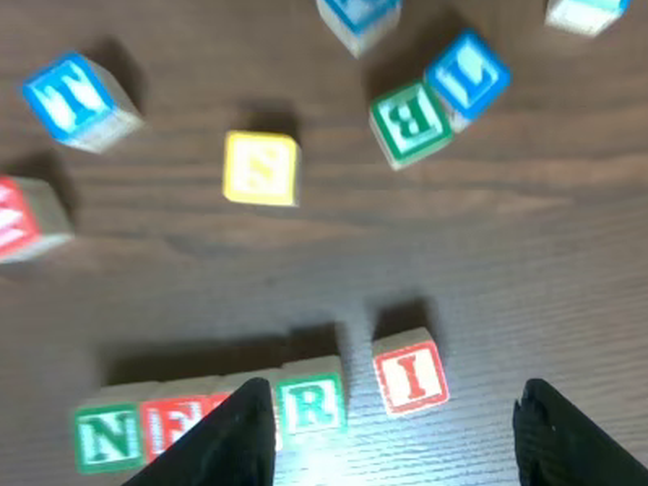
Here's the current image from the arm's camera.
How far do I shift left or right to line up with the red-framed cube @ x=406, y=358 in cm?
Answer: right 0.8
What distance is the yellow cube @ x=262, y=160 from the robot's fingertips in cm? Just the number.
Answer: 16.6
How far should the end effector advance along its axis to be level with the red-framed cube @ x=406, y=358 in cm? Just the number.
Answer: 12.0
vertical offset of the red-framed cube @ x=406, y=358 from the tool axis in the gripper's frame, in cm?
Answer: down 9.1
